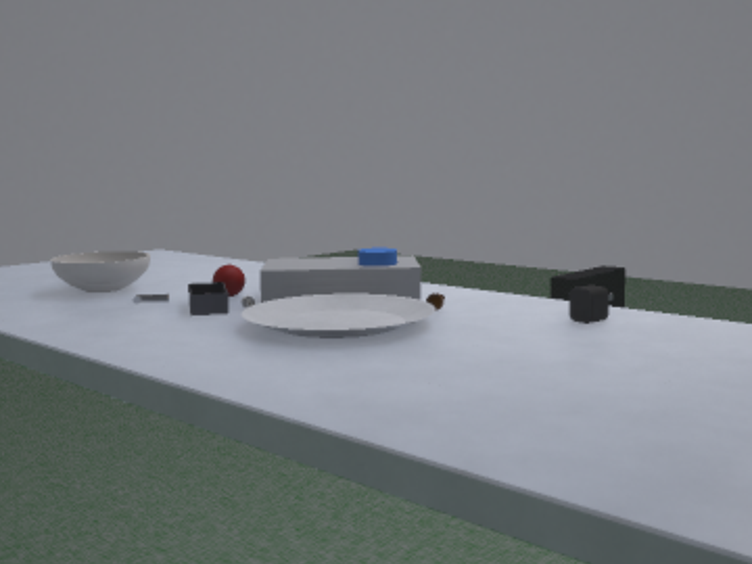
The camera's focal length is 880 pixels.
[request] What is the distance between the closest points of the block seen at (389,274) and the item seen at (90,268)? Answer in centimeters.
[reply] 16.2
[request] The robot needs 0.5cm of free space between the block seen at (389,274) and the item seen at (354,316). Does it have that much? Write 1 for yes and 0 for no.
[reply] 1
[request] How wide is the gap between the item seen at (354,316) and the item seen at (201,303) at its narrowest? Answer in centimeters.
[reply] 4.5
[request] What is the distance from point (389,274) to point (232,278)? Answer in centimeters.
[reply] 19.6
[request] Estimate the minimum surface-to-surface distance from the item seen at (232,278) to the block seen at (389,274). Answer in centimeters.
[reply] 2.6
